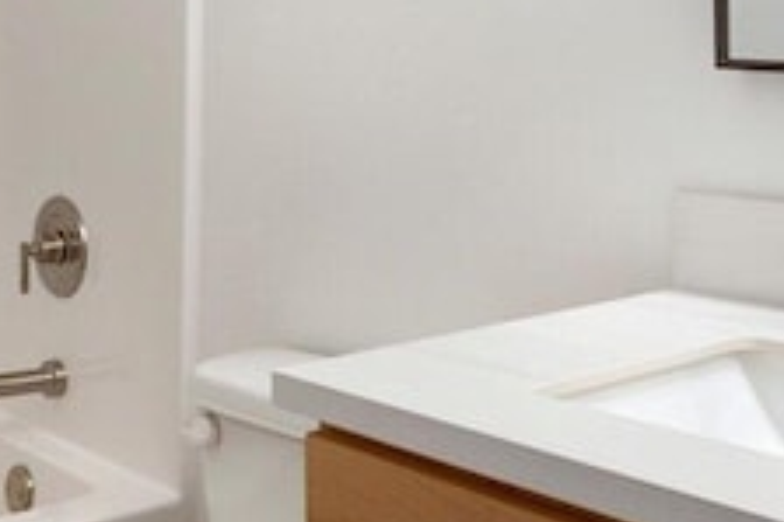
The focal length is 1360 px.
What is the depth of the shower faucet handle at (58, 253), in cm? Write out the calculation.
Edges: (58, 194), (58, 299)
Actual span ≈ 18.2 cm
Span in the image = 299 − 194 = 105 px
Depth = focal length × actual span ÷ span in the image = 1360 × 18.2 ÷ 105 = 235.7 cm
